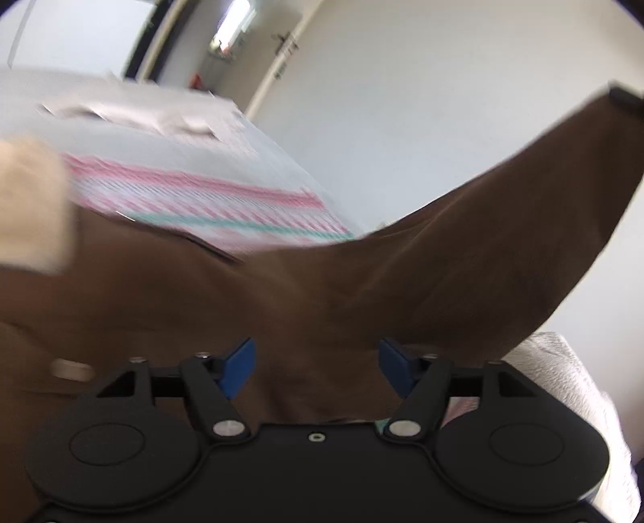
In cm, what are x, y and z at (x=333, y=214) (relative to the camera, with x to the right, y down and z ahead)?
(3.7, -13.7, 68.1)

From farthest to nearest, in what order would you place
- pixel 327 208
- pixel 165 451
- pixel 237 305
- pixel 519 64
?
pixel 519 64
pixel 327 208
pixel 237 305
pixel 165 451

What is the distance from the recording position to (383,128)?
1306 millimetres

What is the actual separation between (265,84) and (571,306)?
2.138 m

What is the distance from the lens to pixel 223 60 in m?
3.391

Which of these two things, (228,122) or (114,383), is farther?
(228,122)

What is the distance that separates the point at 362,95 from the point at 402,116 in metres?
0.286

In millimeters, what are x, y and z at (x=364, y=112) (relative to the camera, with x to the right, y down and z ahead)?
(243, -829, 1368)

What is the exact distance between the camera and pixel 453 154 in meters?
1.090

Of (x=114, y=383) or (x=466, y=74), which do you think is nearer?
(x=114, y=383)

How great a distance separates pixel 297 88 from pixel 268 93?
0.277m

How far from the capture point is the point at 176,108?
0.714 m

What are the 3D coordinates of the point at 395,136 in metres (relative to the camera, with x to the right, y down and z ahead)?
(0.365, -0.643, 1.270)

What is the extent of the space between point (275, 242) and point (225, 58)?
175.29 inches

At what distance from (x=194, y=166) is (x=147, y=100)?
451mm

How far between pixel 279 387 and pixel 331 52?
189.6 centimetres

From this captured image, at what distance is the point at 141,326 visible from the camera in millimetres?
191

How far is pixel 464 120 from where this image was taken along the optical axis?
40.75 inches

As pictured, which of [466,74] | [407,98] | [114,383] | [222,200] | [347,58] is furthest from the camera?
[347,58]

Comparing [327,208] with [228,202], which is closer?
[228,202]

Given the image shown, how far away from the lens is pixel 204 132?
68.0 cm

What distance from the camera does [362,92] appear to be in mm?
1364

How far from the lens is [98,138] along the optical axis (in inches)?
15.89
